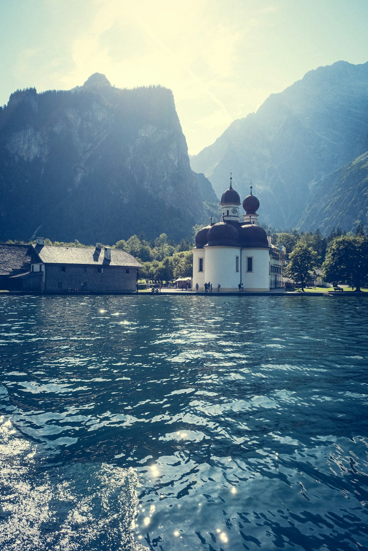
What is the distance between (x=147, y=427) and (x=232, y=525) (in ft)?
11.0

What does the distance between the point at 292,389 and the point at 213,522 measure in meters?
6.43

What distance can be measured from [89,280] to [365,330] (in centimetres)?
5284

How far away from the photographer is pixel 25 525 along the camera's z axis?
16.1ft

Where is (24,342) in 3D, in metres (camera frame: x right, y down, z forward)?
(-7.71, 3.25, 18.03)

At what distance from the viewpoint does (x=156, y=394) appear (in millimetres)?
10380

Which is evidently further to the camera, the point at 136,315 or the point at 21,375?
the point at 136,315

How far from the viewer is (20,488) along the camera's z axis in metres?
5.74

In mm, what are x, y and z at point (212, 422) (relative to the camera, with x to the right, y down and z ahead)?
(638, 3343, 8460)

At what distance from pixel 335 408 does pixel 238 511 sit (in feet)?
16.6

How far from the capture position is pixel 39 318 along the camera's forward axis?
1092 inches

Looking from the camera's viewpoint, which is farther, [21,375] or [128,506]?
[21,375]

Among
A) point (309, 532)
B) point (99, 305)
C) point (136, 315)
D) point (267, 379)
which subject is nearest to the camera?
point (309, 532)

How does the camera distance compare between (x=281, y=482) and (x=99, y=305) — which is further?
(x=99, y=305)

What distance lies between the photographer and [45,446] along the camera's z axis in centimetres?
721

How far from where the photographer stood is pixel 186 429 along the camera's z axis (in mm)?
8033

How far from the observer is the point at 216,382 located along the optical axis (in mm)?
11638

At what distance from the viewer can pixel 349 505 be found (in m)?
5.45

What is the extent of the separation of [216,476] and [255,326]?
61.7 ft

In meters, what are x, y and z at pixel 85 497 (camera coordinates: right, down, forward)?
(-1.47, 3.31, 5.56)

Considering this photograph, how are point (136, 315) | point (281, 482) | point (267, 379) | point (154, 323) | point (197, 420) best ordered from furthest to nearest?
point (136, 315) → point (154, 323) → point (267, 379) → point (197, 420) → point (281, 482)

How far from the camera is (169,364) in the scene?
45.7 ft

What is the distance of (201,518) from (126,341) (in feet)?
45.5
